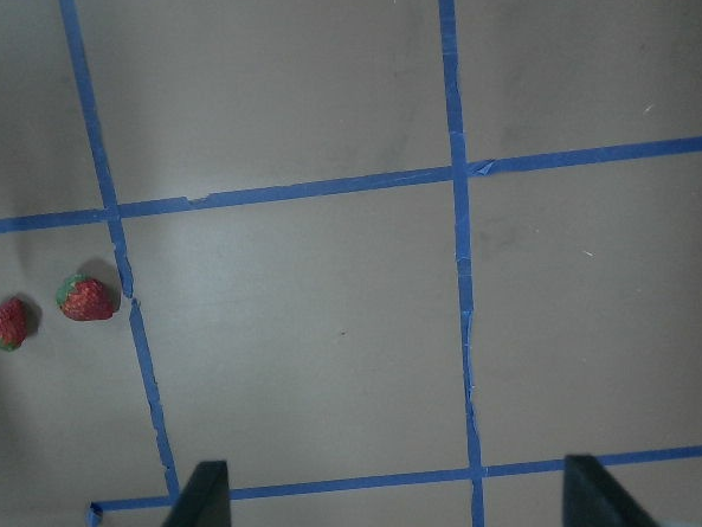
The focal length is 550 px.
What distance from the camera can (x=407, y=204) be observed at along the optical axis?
14.94 inches

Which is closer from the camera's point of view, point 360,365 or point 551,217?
point 551,217

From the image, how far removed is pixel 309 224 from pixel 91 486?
0.915 ft

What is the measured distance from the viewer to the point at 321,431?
424 millimetres

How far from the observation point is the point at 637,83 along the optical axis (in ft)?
1.175

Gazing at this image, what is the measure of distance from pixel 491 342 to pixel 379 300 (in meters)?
0.089

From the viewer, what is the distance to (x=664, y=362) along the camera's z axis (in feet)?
1.331

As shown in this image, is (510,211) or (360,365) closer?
(510,211)

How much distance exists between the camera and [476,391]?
1.356 feet

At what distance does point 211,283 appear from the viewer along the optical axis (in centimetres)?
39.5

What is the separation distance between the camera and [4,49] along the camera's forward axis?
358 mm

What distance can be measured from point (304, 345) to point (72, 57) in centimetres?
24.8

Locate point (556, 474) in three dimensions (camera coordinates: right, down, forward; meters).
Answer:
(0.162, 0.166, 0.430)

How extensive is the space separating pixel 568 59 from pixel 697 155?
0.363 feet

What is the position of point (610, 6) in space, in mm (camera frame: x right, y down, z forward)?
(163, -162, 347)

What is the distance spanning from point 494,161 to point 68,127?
0.941ft

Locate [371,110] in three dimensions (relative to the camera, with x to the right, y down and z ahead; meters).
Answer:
(0.013, -0.101, 0.364)

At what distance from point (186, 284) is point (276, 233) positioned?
0.249ft

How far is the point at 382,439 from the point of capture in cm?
42.5

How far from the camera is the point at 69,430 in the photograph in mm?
425

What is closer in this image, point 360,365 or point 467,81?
point 467,81
